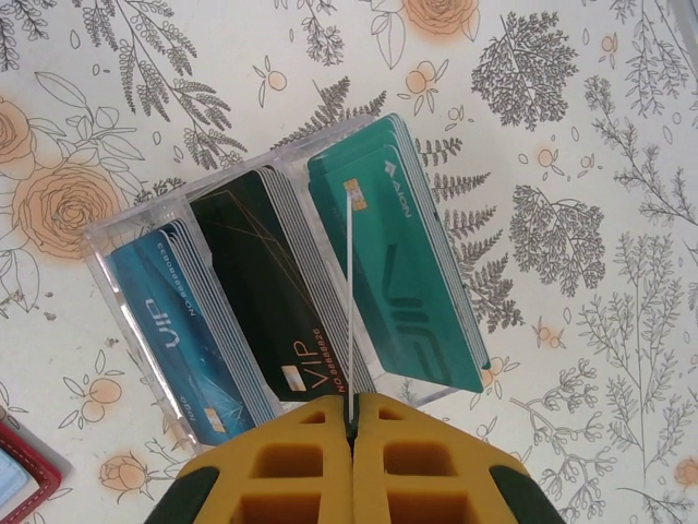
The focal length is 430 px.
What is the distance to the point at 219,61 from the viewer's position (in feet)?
0.61

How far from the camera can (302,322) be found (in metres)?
0.15

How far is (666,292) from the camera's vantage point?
0.26 meters

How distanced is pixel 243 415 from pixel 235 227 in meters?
0.07

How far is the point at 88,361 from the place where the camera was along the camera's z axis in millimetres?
183

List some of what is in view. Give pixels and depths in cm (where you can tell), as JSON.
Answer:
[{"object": "credit cards", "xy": [284, 295], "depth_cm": 14.8}, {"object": "thin edge-on card", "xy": [349, 284]}, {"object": "clear tray", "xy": [109, 235]}]

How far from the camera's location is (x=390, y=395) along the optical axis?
0.22 m

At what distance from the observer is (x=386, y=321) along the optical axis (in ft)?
0.51

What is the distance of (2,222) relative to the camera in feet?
0.56

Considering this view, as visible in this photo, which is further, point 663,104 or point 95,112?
point 663,104

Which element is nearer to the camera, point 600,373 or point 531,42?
point 531,42

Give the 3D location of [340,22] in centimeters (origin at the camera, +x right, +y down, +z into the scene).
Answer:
(-0.4, -11.0, 19.7)

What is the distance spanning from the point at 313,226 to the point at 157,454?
0.14 metres

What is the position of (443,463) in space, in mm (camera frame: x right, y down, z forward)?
(15, 33, 70)

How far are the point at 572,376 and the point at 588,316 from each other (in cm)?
3.6

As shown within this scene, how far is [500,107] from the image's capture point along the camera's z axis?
0.22 metres

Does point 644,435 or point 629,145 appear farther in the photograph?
point 644,435

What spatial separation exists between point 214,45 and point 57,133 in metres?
0.07
